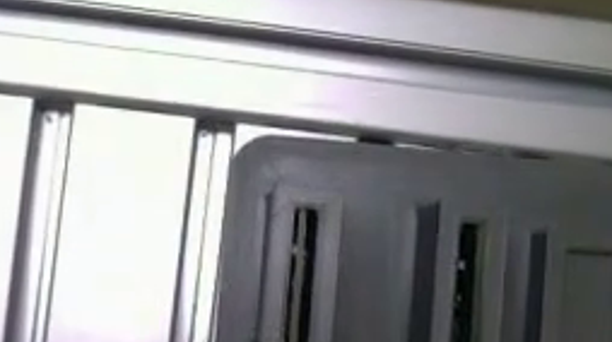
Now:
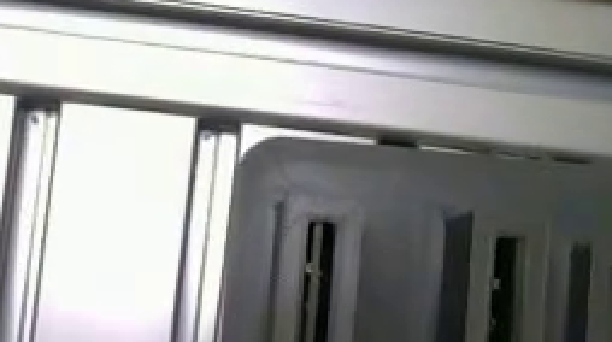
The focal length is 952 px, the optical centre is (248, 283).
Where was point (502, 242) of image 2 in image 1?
[466, 227]
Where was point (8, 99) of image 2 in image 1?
[26, 101]
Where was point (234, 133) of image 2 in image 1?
[229, 132]
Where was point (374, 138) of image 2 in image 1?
[355, 136]
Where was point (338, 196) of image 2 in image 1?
[320, 187]
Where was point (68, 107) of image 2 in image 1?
[80, 108]
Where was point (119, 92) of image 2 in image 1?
[125, 95]
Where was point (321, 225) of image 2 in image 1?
[305, 211]
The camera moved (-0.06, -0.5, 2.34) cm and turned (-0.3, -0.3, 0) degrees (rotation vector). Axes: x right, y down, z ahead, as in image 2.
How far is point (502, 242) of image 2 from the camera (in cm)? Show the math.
Same point in image 1: (466, 227)
Lens distortion: small
With the camera's turn undone = (466, 227) rotated by (0.3, 0.3, 0) degrees = (471, 222)
Disparity in x = 471 − 502 = -31 px
Pixels from centre = 471 − 248 = 223 px
Depth = (focal length × move right − pixels from centre × move ahead) / disparity = (952 × (-0.06) − 223 × 2.34) / (-31) = (-57.12 − 521.82) / (-31) = -578.94 / (-31) = 18.7 cm
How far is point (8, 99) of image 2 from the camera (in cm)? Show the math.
Same point in image 1: (26, 101)
Lens distortion: small
With the camera's turn undone = (26, 101) rotated by (0.3, 0.3, 0) degrees = (31, 96)
Disparity in x = 31 − 8 = 23 px
Pixels from centre = 31 − 248 = -217 px
Depth = (focal length × move right − pixels from centre × move ahead) / disparity = (952 × (-0.06) − (-217) × 2.34) / 23 = (-57.12 − (-507.78)) / 23 = 450.66 / 23 = 19.6 cm
